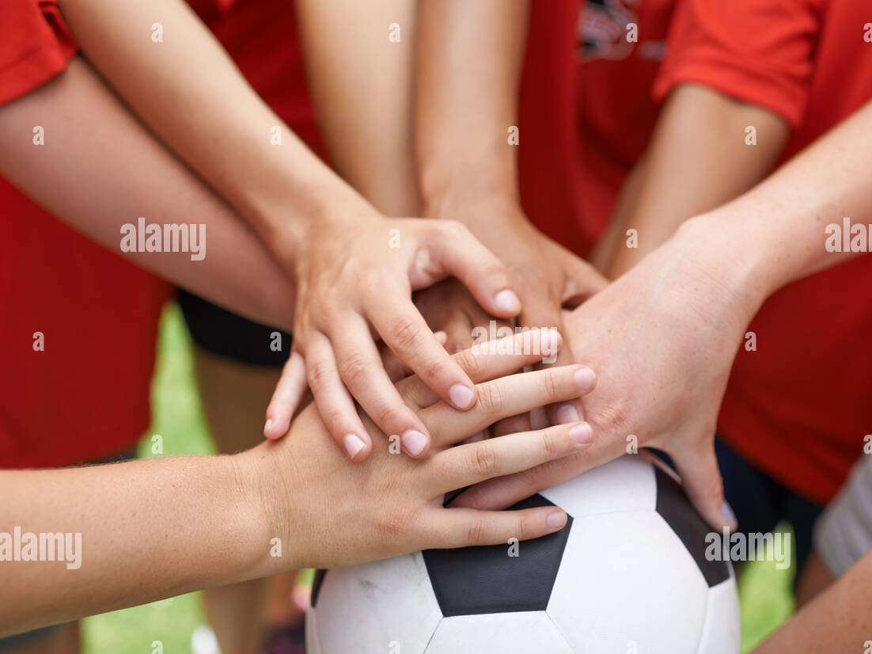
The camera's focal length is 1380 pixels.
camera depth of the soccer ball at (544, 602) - 27 inches
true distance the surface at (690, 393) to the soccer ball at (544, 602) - 5 inches
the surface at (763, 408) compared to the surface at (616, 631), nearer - the surface at (616, 631)
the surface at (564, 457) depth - 28 inches
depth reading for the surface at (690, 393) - 29 inches
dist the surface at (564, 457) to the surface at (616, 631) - 4 inches
